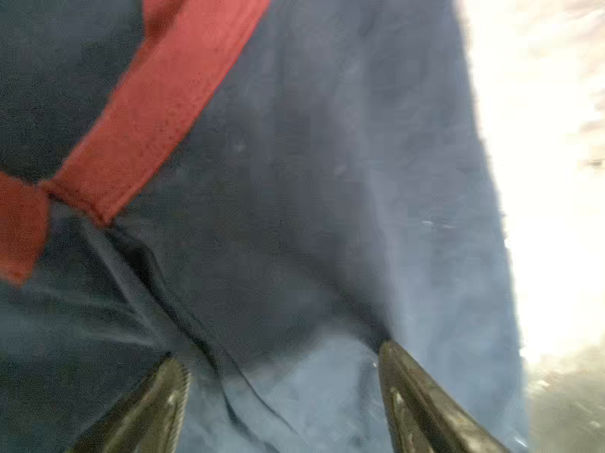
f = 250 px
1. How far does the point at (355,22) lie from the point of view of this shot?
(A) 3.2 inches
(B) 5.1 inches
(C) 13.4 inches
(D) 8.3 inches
A
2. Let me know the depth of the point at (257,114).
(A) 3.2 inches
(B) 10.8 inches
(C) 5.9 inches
A
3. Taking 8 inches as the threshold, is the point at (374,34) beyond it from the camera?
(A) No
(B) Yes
A
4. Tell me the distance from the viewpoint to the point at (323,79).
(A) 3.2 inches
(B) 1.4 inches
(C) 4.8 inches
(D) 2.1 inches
A
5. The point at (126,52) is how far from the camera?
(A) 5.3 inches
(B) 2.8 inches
B
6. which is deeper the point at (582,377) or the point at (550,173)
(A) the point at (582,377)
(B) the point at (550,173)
A
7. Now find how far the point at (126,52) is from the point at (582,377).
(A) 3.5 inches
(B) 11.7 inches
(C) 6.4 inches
B
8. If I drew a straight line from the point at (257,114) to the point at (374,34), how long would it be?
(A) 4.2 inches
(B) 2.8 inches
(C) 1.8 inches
C
